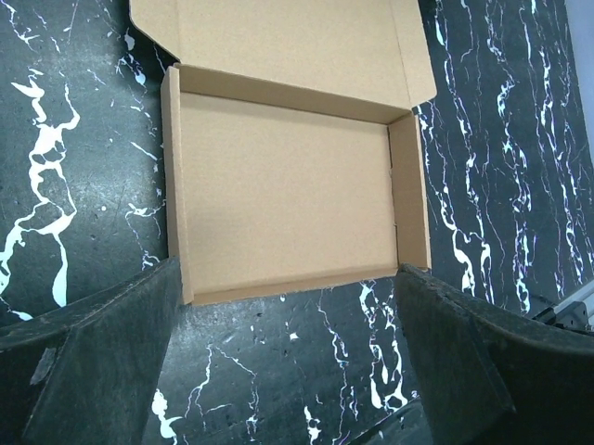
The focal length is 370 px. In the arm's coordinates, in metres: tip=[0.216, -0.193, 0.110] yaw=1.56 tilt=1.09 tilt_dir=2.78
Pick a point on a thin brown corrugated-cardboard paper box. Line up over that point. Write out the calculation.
Thin brown corrugated-cardboard paper box: pixel (295, 180)
Where the gripper would land: (205, 269)
Gap right in the picture ≈ 0.065 m
Gap up in the picture ≈ 0.065 m
Picture right, in the arm's axes = (cos(yaw), sin(yaw)) = (cos(1.56), sin(1.56)) = (0.011, 1.000)
Picture up, in the arm's axes = (-sin(yaw), cos(yaw)) = (-1.000, 0.011)
Move = gap right × picture right + gap up × picture up = 0.065 × (0.011, 1.000) + 0.065 × (-1.000, 0.011) = (-0.064, 0.066) m
New position = tip + move = (0.216, -0.193) + (-0.064, 0.066) = (0.152, -0.127) m
Length of the move = √((-0.064)² + 0.066²) = 0.092 m
Lined up before the move (within 0.02 m)? 0.092 ≥ 0.02, so no
